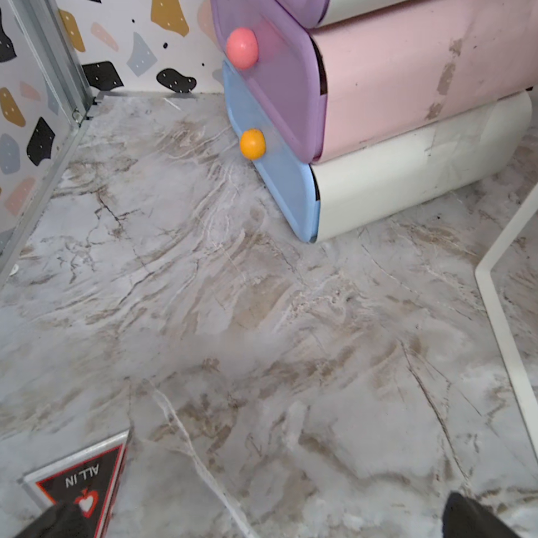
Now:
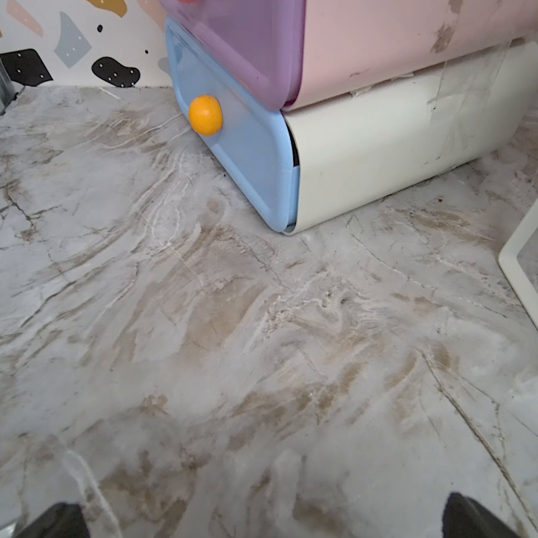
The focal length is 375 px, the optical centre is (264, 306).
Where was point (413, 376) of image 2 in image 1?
[392, 359]
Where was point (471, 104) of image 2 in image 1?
[463, 148]
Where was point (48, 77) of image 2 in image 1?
[119, 83]
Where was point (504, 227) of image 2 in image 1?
[486, 244]
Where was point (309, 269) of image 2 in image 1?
[325, 271]
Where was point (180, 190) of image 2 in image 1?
[229, 199]
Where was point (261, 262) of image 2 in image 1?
[289, 264]
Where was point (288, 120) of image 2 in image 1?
[313, 169]
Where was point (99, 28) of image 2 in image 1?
[165, 45]
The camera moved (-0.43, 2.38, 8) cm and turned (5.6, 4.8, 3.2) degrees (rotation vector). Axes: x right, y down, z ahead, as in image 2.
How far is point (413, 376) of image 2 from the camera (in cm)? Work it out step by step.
In image 1: (392, 359)
Lens distortion: small
Corrected for the turn = (392, 359) rotated by (-5.6, -4.8, -3.2) degrees = (363, 389)
Shift in x = 363 − 413 = -50 px
Pixels from centre = 363 − 264 = 99 px
Depth = (focal length × move right − pixels from centre × move ahead) ÷ shift = (375 × (-0.43) − 99 × 8) ÷ (-50) = (-161.25 − 792) ÷ (-50) = -953.25 ÷ (-50) = 19.1 cm
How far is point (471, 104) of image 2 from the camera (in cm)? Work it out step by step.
In image 1: (463, 148)
Lens distortion: small, but non-square pixels can throw off triangulation
Depth ≈ 23.0 cm
